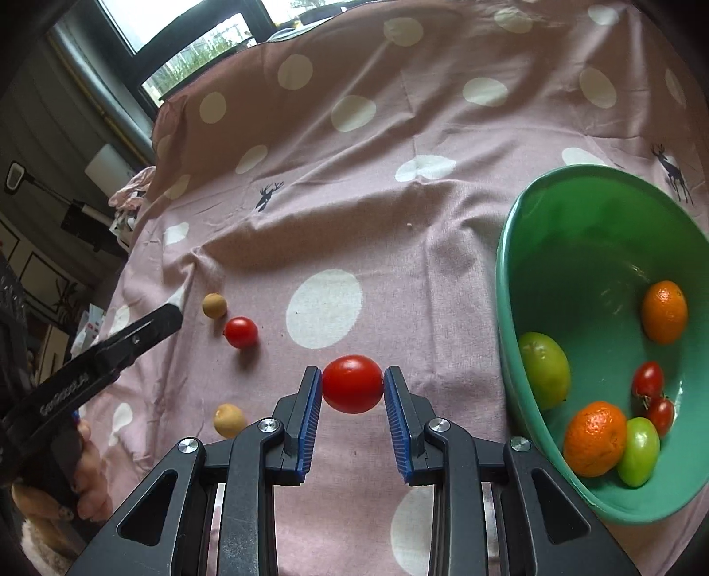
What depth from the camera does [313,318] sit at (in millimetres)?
218

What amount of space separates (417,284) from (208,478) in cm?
16.8

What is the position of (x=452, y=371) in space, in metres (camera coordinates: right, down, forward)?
(0.054, 0.037, 0.140)

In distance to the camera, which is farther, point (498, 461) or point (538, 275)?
point (538, 275)

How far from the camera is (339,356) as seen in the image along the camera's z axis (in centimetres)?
19.4

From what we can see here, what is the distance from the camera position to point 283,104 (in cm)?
37.3

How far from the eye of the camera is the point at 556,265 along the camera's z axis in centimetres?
15.5

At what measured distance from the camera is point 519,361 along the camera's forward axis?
0.082m

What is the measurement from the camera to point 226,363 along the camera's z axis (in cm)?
22.7

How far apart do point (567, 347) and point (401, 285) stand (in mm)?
129

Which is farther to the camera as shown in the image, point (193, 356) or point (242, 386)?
point (193, 356)

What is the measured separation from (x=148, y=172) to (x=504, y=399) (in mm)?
854

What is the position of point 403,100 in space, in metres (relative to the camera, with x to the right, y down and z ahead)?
(0.069, -0.282, 0.297)

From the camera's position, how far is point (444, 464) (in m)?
0.062

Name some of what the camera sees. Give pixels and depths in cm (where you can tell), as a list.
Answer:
- green bowl [510,284]
- red tomato [352,384]: 11.3 cm

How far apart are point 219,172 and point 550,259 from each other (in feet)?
1.715

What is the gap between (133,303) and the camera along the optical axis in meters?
0.324
